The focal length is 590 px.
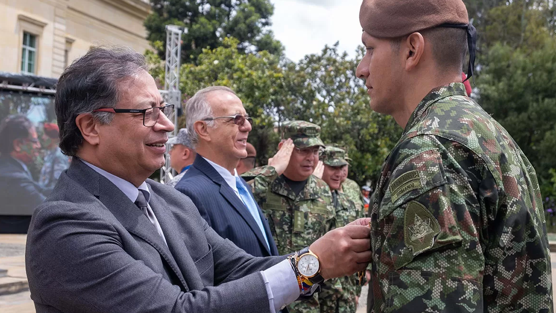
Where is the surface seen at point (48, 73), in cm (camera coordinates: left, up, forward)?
(975, 351, 2504)

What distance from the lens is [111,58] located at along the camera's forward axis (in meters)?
2.21

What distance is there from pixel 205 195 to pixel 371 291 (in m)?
2.89

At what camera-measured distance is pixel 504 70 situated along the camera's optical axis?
86.0ft

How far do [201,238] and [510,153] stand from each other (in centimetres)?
134

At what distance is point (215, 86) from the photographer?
4.15 meters

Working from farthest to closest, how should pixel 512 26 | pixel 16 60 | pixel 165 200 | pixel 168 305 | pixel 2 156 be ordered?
pixel 512 26, pixel 16 60, pixel 2 156, pixel 165 200, pixel 168 305

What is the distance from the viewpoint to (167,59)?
1611 centimetres

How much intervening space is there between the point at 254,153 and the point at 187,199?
5.45m

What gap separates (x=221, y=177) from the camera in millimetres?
3635

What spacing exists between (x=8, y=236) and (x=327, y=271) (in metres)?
18.5

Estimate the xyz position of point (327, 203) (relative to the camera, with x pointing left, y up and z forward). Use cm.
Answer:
(-45, -43, 537)

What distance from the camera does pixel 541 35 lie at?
29.0 meters

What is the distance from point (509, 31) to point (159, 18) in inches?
753

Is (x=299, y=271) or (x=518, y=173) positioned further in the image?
(x=299, y=271)

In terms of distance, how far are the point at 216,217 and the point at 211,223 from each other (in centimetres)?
5

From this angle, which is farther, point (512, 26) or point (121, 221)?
point (512, 26)

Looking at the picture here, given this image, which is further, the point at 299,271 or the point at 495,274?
the point at 299,271

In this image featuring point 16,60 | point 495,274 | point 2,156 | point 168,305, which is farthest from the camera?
point 16,60

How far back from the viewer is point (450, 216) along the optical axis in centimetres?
144

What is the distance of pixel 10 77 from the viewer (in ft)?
58.2

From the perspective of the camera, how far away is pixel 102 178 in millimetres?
2138

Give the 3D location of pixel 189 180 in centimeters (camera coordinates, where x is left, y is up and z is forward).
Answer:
(53, -14, 356)
